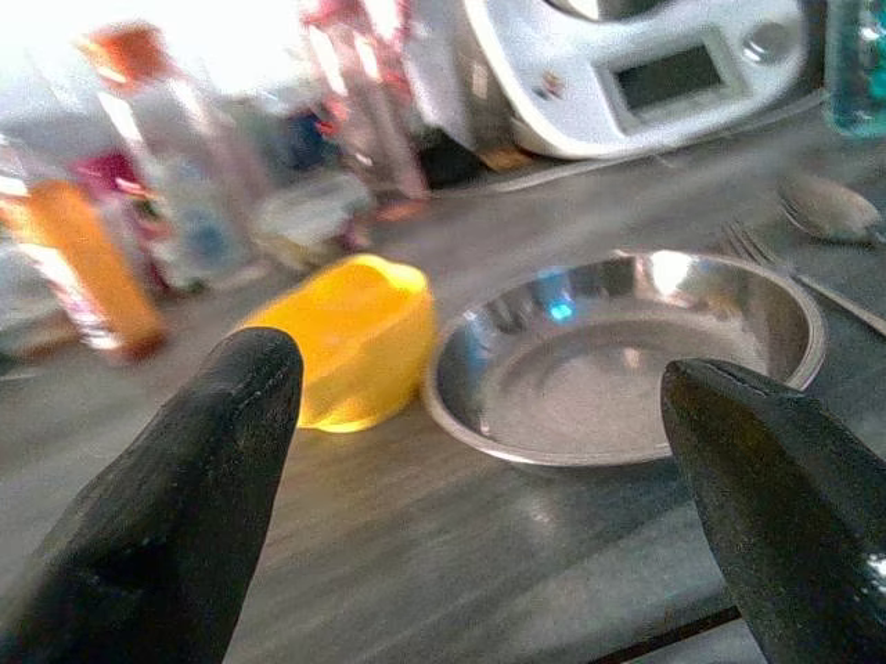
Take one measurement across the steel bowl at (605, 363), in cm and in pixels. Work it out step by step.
Physical span ≈ 16.0 cm
Edges: (425, 401), (822, 318)
Apparent span = √((822 - 425)² + (401 - 318)²) = 406 px
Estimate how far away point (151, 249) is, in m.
0.583
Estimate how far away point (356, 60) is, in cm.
58.0
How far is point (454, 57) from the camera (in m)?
0.702
